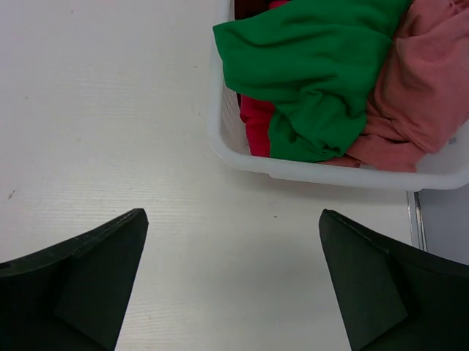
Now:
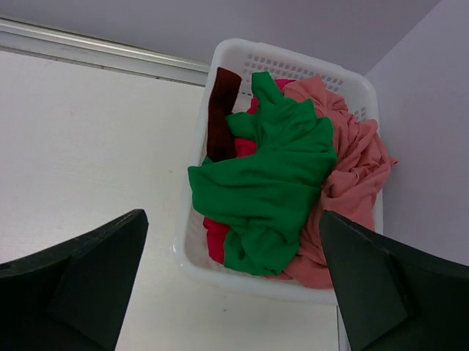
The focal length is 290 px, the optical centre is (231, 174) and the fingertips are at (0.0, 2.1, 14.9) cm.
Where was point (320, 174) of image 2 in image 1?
[394, 13]
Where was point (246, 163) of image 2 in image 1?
[291, 9]
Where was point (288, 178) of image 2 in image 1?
[350, 22]
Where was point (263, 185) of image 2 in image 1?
[316, 35]
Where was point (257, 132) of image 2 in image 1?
out of view
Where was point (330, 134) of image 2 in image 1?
out of view
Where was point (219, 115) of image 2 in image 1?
out of view
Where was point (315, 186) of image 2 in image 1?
[387, 34]
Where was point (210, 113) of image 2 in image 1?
out of view
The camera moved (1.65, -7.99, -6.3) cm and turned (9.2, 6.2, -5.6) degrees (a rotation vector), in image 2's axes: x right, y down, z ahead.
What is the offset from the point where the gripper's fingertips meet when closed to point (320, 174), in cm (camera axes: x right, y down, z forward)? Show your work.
In image 1: (394, 13)
Lens distortion: small
Corrected for the turn = (394, 13) rotated by (-9.2, -6.2, 5.6) degrees = (357, 89)
Disparity in y = 89 - 174 = -85 px
Pixels from centre = 89 - 174 = -85 px
Depth = (focal length · move down - pixels from centre · move ahead) / disparity = (290 · (-7.99) - (-85) · (-6.3)) / (-85) = (-2317.1 - 535.5) / (-85) = -2852.6 / (-85) = 33.6 cm
Right of the camera = (x - centre x) · depth / focal length = (320 - 231) · 33.6 / 290 = 10.3 cm
Down from the camera = (y - centre y) · depth / focal length = (174 - 174) · 33.6 / 290 = 0.0 cm
From the fingertips = (right, down, depth) - fingertips = (10.3, 0.0, 33.6) - (0.0, 2.1, 14.9) = (10.3, -2.1, 18.7) cm
Is that point where the fingertips would close? no
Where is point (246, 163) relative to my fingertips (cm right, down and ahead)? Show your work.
In image 1: (291, 9)
Lens distortion: small
Corrected for the turn = (291, 9) rotated by (-9.2, -6.2, 5.6) degrees = (268, 73)
Disparity in y = 73 - 163 = -90 px
Pixels from centre = 73 - 174 = -101 px
Depth = (focal length · move down - pixels from centre · move ahead) / disparity = (290 · (-7.99) - (-101) · (-6.3)) / (-90) = (-2317.1 - 636.3) / (-90) = -2953.4 / (-90) = 32.8 cm
Right of the camera = (x - centre x) · depth / focal length = (246 - 231) · 32.8 / 290 = 1.7 cm
Down from the camera = (y - centre y) · depth / focal length = (163 - 174) · 32.8 / 290 = -1.2 cm
From the fingertips = (right, down, depth) - fingertips = (1.7, -1.2, 32.8) - (0.0, 2.1, 14.9) = (1.7, -3.3, 17.9) cm
Is that point where the fingertips would close? no
